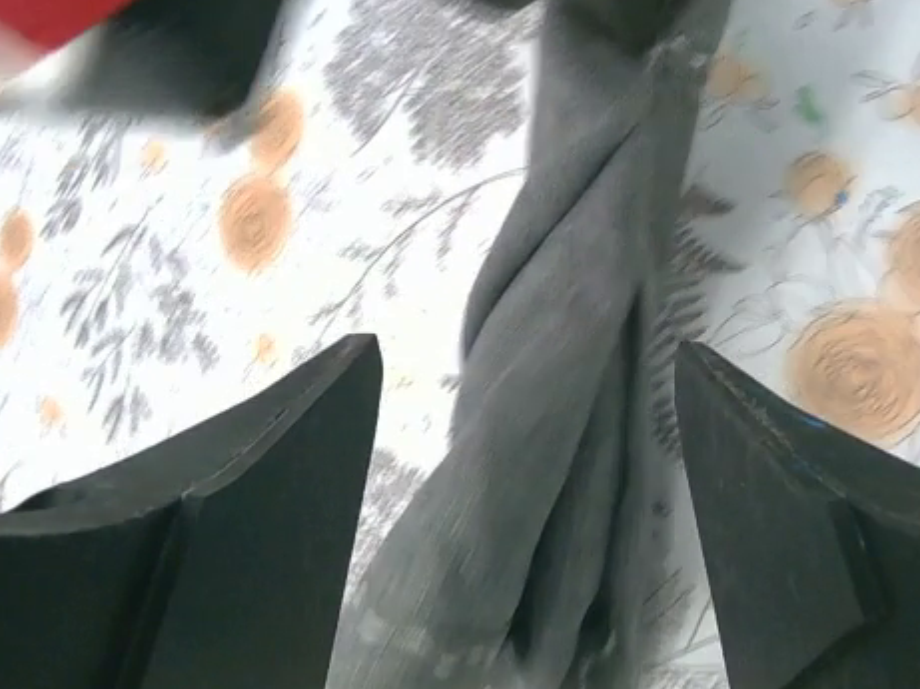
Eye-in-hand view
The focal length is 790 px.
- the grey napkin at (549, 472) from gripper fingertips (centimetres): 6
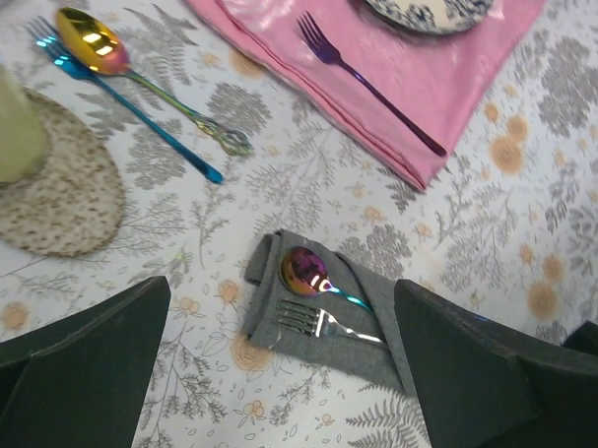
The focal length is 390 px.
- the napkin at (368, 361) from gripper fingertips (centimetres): 23
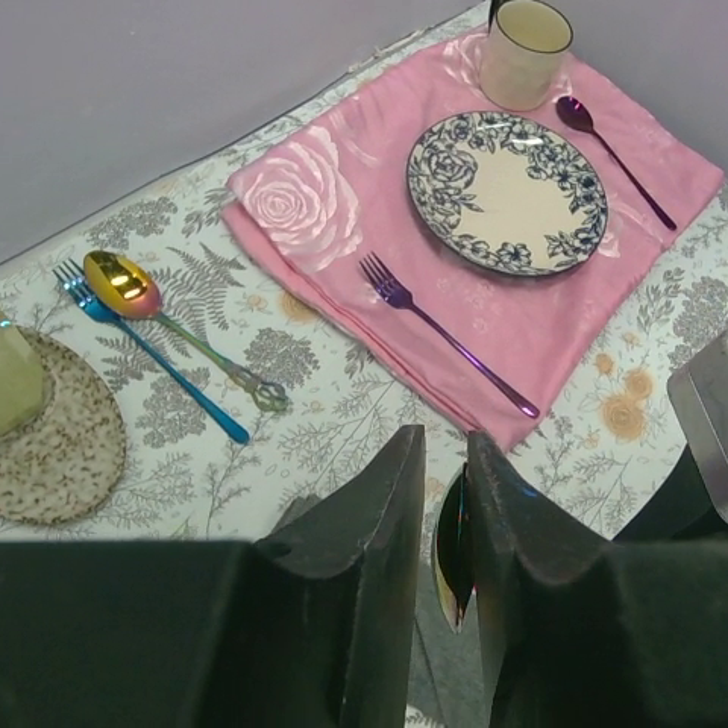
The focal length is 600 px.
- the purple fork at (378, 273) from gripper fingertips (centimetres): 43
